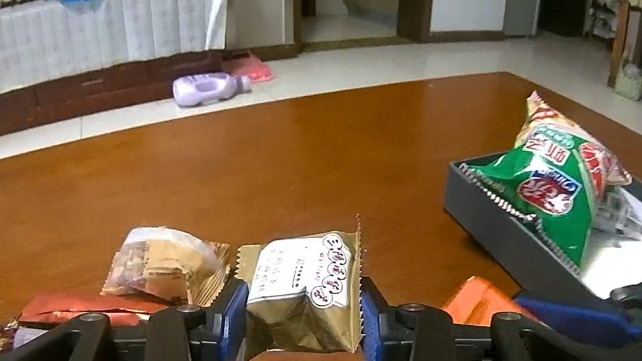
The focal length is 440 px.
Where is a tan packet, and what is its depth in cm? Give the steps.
Location: (166, 262)
Edge pixels: (163, 300), (172, 228)
Apparent span = √((172 − 163)² + (300 − 228)²) = 73 px
Physical span ≈ 4.3 cm
Distance from the camera = focal length × physical span ÷ apparent span = 440 × 4.3 ÷ 73 = 25.9 cm
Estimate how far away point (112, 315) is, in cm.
23.6
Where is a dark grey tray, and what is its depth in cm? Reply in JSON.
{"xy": [487, 219], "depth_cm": 30.1}
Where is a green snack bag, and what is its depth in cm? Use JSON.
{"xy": [552, 192], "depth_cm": 26.4}
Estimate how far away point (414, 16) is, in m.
2.829
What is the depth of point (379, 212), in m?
0.357
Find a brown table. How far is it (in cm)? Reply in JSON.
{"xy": [233, 168], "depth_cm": 41.9}
